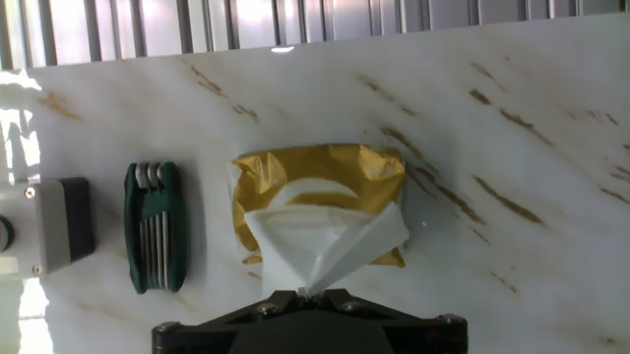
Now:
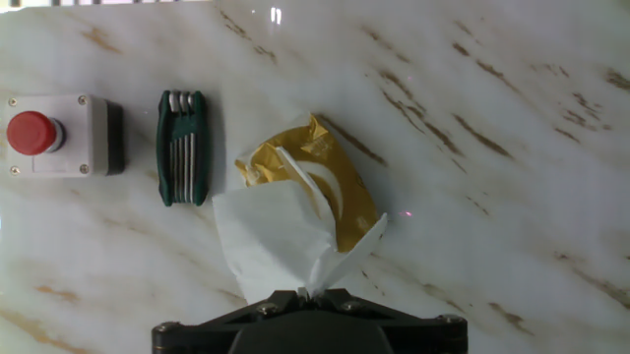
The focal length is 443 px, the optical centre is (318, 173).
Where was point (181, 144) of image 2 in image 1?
[152, 223]
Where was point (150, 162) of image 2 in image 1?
[121, 242]
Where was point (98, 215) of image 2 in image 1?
[70, 301]
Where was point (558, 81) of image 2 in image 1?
[604, 130]
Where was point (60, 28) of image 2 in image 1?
[15, 94]
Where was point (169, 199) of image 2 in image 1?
[142, 286]
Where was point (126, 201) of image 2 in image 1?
[98, 285]
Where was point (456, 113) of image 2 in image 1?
[475, 174]
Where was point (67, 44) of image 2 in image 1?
[23, 113]
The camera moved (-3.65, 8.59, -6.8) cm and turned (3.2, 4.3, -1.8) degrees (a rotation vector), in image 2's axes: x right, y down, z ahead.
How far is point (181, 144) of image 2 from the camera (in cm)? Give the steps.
In image 1: (152, 223)
Lens distortion: small
With the camera's turn undone = (152, 223) rotated by (-3.2, -4.3, 1.8) degrees = (109, 244)
Parallax in y = 244 − 144 = 100 px
Pixels from centre = 244 − 173 = 71 px
Depth = (focal length × move down − pixels from centre × move ahead) ÷ parallax = (443 × 8.59 − 71 × (-6.8)) ÷ 100 = (3805.37 − (-482.8)) ÷ 100 = 4288.17 ÷ 100 = 42.9 cm
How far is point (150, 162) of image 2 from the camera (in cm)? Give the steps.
In image 1: (121, 242)
Lens distortion: small
With the camera's turn undone = (121, 242) rotated by (-3.2, -4.3, 1.8) degrees = (75, 264)
Parallax in y = 264 − 162 = 102 px
Pixels from centre = 264 − 173 = 91 px
Depth = (focal length × move down − pixels from centre × move ahead) ÷ parallax = (443 × 8.59 − 91 × (-6.8)) ÷ 102 = (3805.37 − (-618.8)) ÷ 102 = 4424.17 ÷ 102 = 43.4 cm
